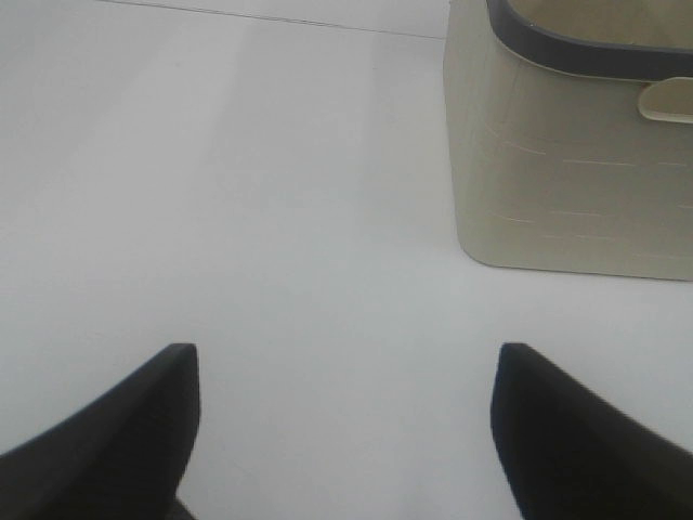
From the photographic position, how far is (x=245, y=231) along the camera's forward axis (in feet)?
1.489

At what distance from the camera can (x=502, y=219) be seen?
39.5 cm

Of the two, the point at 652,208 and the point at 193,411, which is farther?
the point at 652,208

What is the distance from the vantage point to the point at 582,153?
1.075ft

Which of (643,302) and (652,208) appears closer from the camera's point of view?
(652,208)

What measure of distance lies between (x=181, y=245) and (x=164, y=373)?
1.167ft

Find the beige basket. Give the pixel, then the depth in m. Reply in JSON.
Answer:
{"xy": [563, 163], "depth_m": 0.336}

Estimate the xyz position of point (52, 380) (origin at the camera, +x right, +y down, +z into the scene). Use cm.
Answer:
(-19.5, 9.2, 36.3)

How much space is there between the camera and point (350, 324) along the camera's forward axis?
1.320 ft

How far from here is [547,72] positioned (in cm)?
28.5

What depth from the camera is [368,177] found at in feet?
1.650

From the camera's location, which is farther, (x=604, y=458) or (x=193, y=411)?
(x=193, y=411)

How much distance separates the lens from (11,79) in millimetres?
564

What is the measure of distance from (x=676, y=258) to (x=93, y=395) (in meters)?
0.422

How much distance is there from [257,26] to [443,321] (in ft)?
1.450

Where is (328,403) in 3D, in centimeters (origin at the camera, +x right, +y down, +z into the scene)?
(-1.2, 10.8, 36.2)

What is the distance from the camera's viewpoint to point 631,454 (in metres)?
0.076

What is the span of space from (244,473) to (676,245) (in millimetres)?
336
